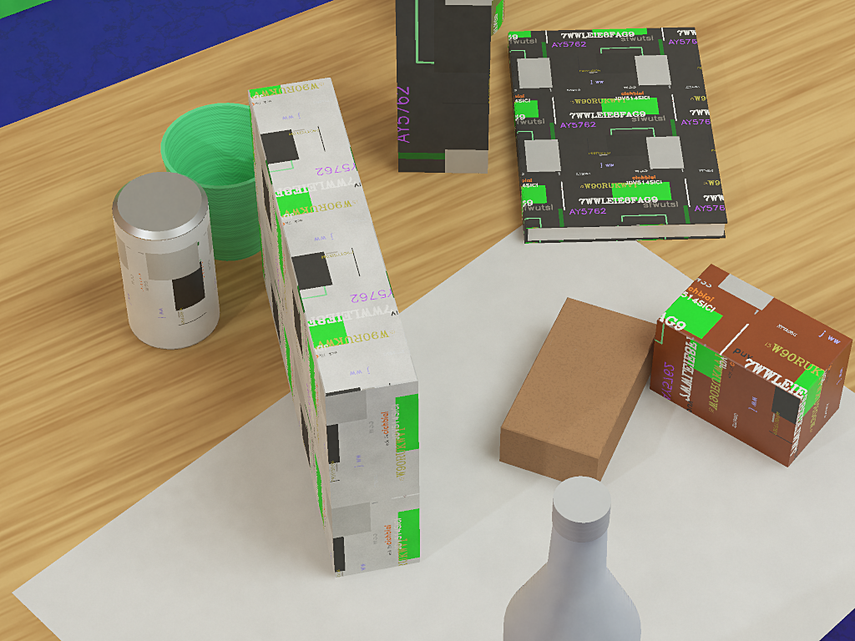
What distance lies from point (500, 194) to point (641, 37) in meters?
0.199

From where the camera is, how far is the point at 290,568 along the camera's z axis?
4.970 ft

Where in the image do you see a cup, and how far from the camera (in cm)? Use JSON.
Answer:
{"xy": [219, 160], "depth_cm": 171.4}

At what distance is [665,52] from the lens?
183.0 cm

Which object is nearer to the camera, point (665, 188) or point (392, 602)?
point (392, 602)

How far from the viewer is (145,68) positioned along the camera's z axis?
3021mm

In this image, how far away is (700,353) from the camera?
1554 millimetres

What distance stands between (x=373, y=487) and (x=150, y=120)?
18.93 inches

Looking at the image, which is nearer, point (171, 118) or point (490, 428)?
point (490, 428)

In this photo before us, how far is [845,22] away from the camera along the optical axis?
187.9 cm

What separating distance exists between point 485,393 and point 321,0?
1.584 meters

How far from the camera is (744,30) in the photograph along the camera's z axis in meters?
1.873

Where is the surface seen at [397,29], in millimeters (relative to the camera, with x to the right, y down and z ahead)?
(-22, -211, 1655)

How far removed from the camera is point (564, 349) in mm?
1592

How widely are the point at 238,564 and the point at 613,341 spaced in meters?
0.305

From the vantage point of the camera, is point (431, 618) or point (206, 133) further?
point (206, 133)

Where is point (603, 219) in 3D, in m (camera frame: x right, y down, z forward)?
(0.131, -0.076, 1.706)

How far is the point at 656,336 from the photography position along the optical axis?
5.163 ft
